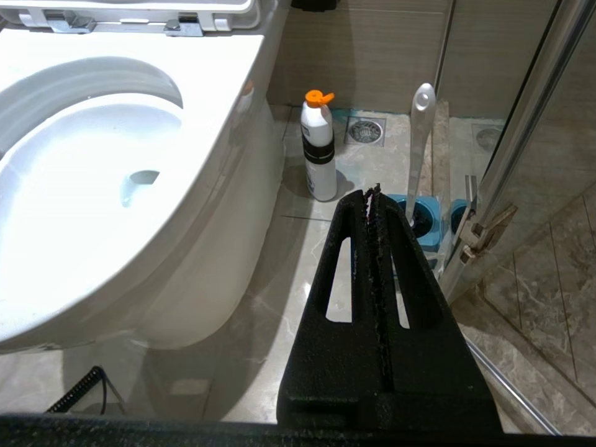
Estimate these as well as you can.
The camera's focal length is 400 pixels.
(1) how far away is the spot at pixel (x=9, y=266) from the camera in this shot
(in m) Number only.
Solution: 0.526
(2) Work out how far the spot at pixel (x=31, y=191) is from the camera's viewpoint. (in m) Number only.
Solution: 0.603
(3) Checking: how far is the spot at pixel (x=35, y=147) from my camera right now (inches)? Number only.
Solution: 24.3
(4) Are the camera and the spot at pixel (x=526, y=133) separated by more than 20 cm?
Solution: yes
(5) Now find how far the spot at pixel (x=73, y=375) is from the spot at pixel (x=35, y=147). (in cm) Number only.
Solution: 43.6
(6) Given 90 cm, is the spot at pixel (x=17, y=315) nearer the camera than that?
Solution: yes
